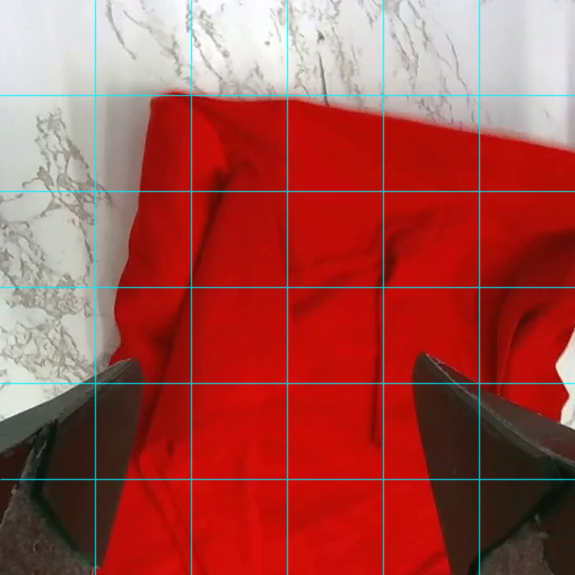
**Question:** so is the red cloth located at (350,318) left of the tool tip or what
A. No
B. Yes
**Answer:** A.

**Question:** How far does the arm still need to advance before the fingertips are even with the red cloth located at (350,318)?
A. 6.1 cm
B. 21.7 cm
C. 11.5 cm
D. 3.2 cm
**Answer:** C.

